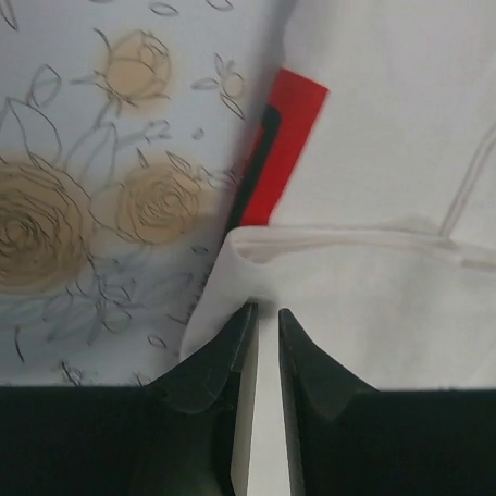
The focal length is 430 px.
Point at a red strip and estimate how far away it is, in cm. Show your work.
Pixel: (297, 97)
Edge pixels: (246, 225), (305, 78)
Apparent size = sqrt((305 - 246)^2 + (225 - 78)^2) = 158 px
Physical size: about 4.8 cm
Distance from the camera = focal length * physical size / apparent size = 430 * 4.8 / 158 = 13.1 cm
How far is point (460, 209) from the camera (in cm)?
19.6
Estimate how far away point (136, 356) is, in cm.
15.2
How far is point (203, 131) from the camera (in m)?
0.133
